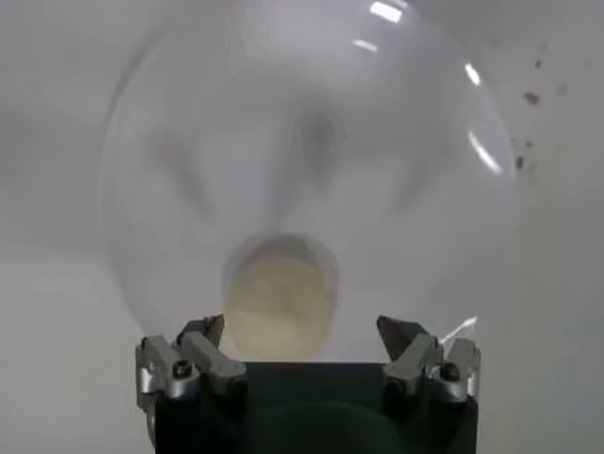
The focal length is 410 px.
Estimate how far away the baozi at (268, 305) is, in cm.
32.7
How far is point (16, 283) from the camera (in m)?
0.29
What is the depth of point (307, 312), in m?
0.32
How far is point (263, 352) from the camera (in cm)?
30.5
